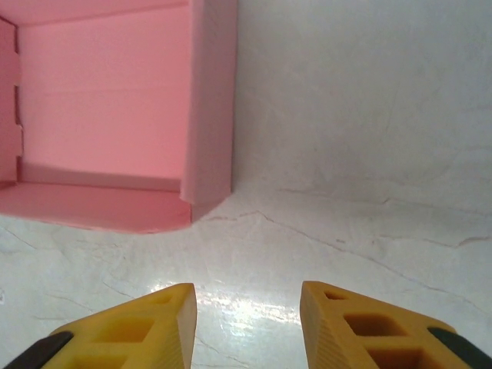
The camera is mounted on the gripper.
the box located at (x=117, y=88) L-R distance from jaws (inches) = left: 2.9
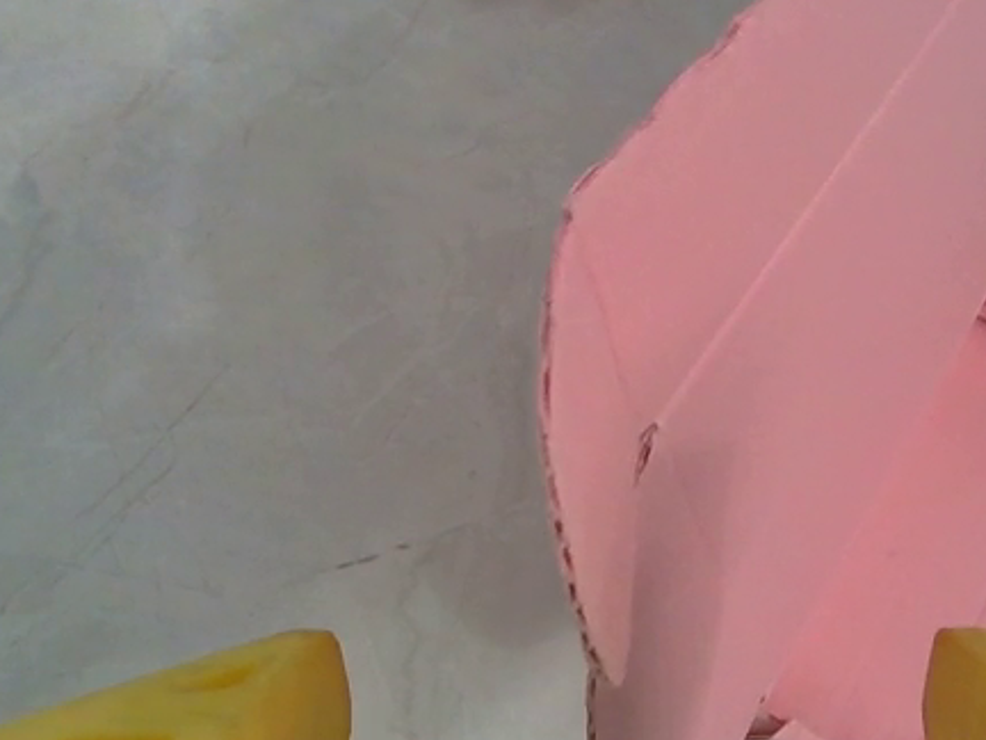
the lid located at (x=781, y=259) L-R distance from jaws (inches) = right: 0.8
